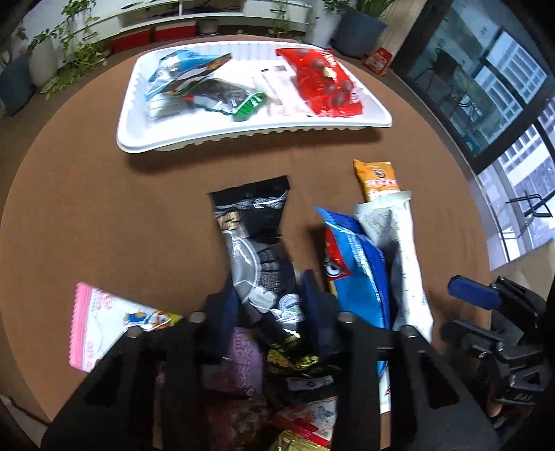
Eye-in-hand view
the point at column 170, row 338 depth (from camera) (centimetres): 6
the point at column 314, row 74 vs the point at column 280, row 345 nearer: point at column 280, row 345
nearer to lens (the point at column 365, row 306 / the point at column 137, row 181): point at column 365, row 306
which nearer the point at column 191, row 285 vs the point at column 324, row 303: point at column 324, row 303
